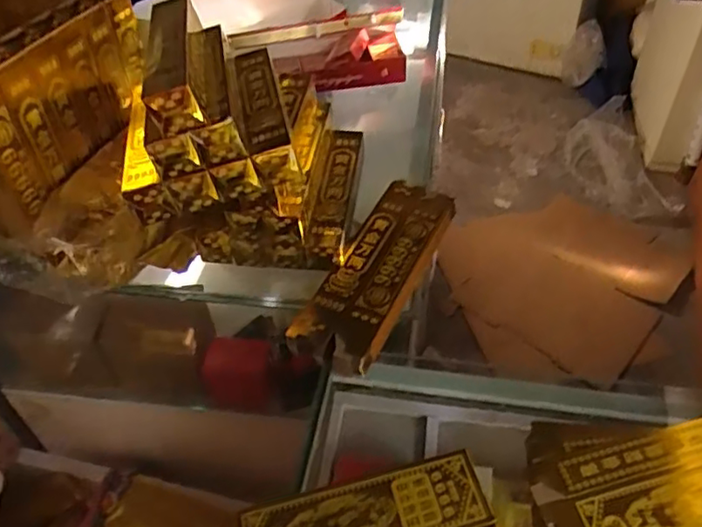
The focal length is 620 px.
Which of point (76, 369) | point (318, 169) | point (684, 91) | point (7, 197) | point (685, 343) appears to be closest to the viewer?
point (7, 197)

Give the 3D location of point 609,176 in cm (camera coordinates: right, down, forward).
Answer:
(96.6, -32.4, 225.2)

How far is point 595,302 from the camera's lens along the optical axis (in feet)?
5.908

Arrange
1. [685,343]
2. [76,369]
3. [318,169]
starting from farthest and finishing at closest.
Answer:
1. [685,343]
2. [76,369]
3. [318,169]

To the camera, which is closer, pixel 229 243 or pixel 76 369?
pixel 229 243

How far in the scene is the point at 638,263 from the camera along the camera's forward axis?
6.258 ft

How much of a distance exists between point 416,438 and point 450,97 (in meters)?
2.154

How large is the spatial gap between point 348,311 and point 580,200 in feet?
5.385

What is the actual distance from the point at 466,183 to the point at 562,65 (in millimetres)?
663

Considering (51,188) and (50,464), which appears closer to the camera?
(51,188)

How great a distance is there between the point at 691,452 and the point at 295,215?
45.3 centimetres

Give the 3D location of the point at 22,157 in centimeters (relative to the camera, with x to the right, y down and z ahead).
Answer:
(-33.8, -10.9, 65.1)

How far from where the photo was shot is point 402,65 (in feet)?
3.328

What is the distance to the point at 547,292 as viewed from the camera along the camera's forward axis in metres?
1.829

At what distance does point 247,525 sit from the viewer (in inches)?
19.12

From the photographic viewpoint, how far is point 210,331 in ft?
2.754

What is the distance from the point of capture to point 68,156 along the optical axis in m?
0.707

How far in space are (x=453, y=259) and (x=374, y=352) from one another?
1.301 meters

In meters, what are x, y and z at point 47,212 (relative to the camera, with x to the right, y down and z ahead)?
(-0.335, -0.057, 0.698)

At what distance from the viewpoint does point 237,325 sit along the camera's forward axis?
98.0cm

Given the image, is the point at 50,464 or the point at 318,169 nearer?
the point at 318,169

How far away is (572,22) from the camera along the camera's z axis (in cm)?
232.2

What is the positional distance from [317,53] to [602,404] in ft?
2.348
